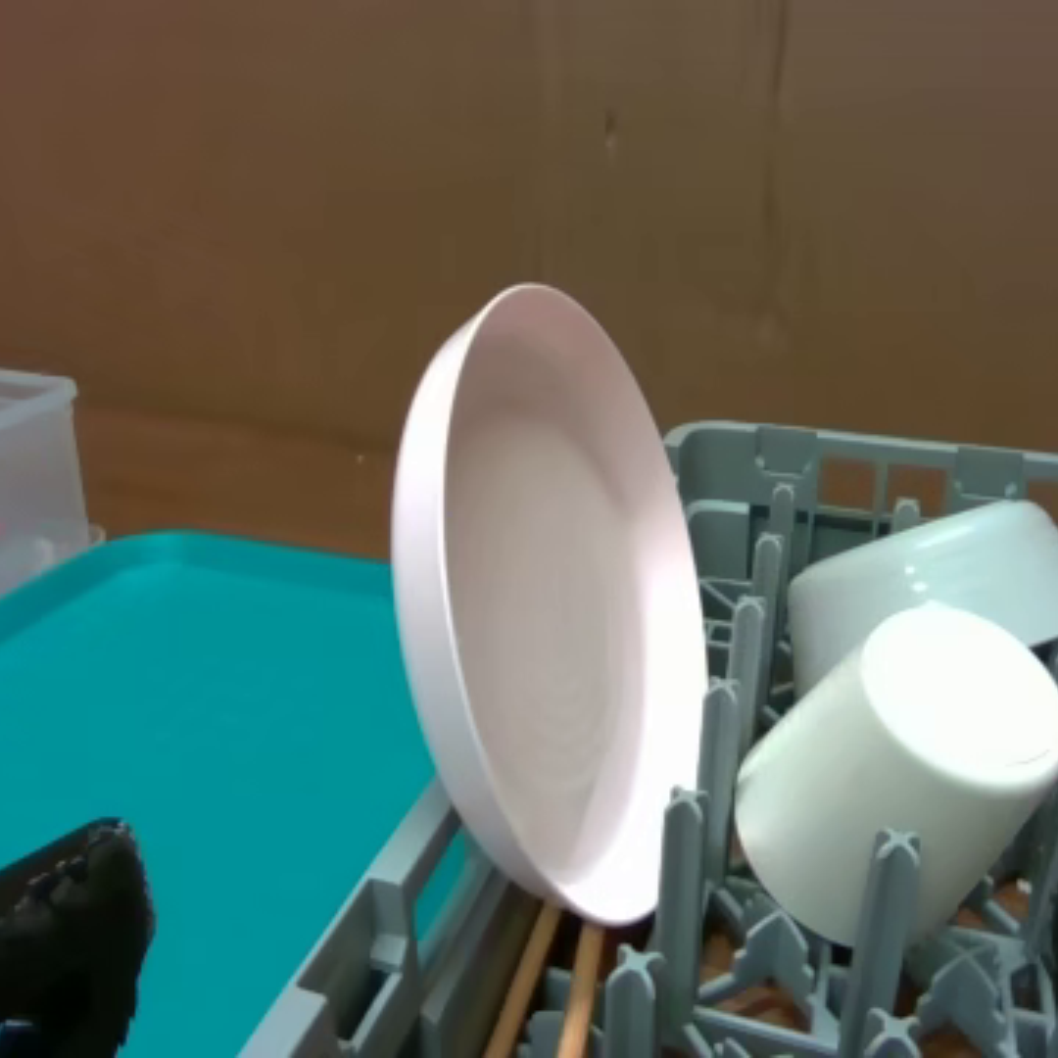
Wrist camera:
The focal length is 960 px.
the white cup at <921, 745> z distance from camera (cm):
22.9
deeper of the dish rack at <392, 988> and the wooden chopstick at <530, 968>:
wooden chopstick
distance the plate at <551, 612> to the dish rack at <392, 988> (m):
0.125
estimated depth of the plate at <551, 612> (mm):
302
